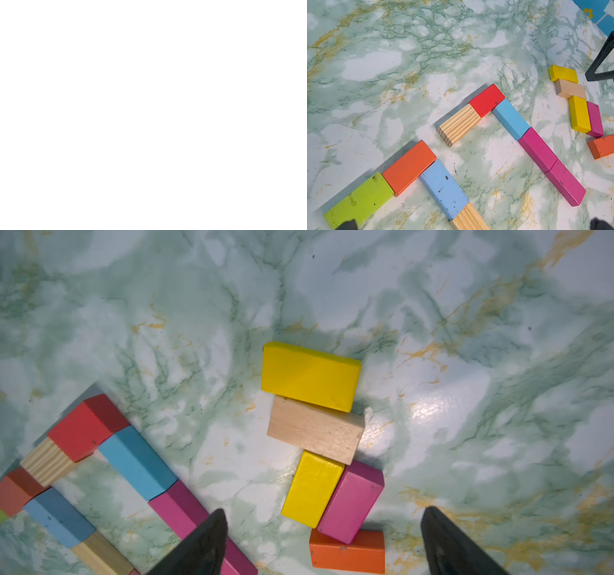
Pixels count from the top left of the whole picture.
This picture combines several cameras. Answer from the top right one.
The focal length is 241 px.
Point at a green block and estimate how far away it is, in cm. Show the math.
Pixel: (358, 200)
Endpoints: (350, 193), (369, 217)
Apparent span = sqrt((369 - 350)**2 + (217 - 193)**2) = 31 px
Real span ~ 3.0 cm
Distance from the camera = focal length * real span / apparent span = 241 * 3.0 / 31 = 23.3 cm
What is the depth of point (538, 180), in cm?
35.6
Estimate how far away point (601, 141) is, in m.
0.426
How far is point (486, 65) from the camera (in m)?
0.424
